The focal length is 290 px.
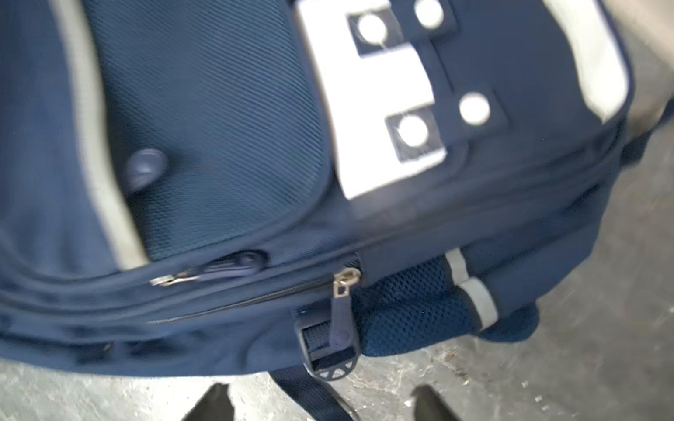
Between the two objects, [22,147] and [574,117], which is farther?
[574,117]

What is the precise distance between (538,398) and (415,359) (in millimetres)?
98

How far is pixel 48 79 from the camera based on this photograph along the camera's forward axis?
0.132m

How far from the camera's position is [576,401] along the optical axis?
22.5 cm

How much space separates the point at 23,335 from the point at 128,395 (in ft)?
0.402

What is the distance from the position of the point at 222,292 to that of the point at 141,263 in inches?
1.49

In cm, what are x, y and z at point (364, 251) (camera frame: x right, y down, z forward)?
(1.4, 2.1, 15.3)

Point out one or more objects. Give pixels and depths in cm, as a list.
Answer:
- dark strap (330,416): 21.7 cm
- black buckle (332,357): 16.0 cm
- counter (601,331): 23.6 cm

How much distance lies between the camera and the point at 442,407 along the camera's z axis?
0.079 m

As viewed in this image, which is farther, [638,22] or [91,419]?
[638,22]

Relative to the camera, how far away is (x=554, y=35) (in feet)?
0.601

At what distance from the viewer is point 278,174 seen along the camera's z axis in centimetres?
13.7

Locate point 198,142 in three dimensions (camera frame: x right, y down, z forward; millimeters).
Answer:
(-66, -29, 139)

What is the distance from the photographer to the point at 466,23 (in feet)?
0.585

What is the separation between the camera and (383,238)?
15.3 centimetres

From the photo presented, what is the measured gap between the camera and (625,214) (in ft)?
0.844

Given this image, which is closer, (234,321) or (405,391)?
(234,321)

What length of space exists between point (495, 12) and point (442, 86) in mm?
63
